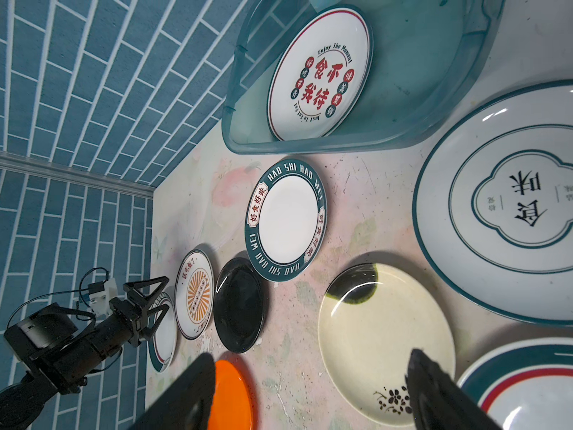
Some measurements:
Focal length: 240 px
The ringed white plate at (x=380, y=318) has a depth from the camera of 27 centimeters.
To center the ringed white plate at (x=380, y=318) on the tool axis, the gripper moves 9 centimeters to the right and 13 centimeters down.
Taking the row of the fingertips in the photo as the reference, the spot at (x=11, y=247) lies above it.
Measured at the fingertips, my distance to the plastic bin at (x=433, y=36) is 35 centimeters.
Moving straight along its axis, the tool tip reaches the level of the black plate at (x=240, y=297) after 27 centimeters.
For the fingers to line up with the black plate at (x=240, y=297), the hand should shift 11 centimeters to the left.
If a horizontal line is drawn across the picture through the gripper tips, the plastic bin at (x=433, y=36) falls above it.
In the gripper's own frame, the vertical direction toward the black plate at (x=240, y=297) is down.
